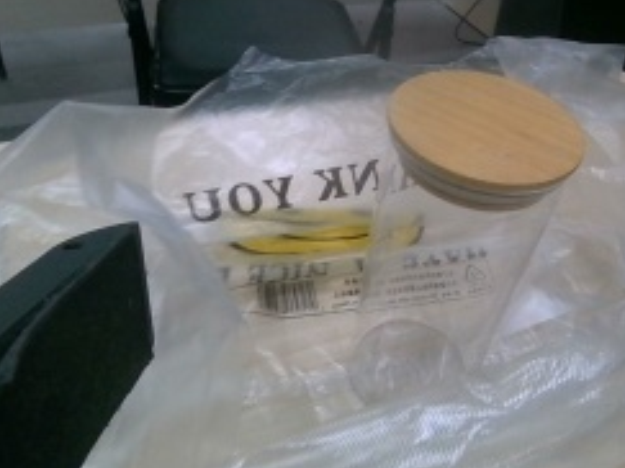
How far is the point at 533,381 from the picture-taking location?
0.206 meters

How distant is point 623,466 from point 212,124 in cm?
27.2

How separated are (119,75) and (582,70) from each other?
1695 mm

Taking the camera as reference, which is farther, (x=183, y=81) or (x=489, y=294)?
(x=183, y=81)

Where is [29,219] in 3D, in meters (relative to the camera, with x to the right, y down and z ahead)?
(-0.102, -0.005, 0.210)

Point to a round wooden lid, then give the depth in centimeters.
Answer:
(484,135), 18.0 centimeters

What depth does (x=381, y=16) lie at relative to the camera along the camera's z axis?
39.77 inches

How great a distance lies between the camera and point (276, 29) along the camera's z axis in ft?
3.541

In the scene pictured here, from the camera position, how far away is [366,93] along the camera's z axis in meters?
0.318

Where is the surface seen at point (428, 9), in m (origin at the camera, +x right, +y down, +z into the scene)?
(0.445, -0.866, 2.077)

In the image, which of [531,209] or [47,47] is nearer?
[531,209]

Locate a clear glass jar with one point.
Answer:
[453, 271]

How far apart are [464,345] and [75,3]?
1.463m

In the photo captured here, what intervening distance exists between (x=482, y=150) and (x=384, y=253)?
59 mm

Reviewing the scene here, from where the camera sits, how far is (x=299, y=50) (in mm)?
1026

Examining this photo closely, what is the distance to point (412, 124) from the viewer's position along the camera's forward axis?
18.2 cm

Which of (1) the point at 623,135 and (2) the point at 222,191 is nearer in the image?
(1) the point at 623,135

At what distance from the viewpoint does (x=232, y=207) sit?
0.292 meters

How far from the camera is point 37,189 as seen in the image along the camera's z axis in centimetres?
20.9
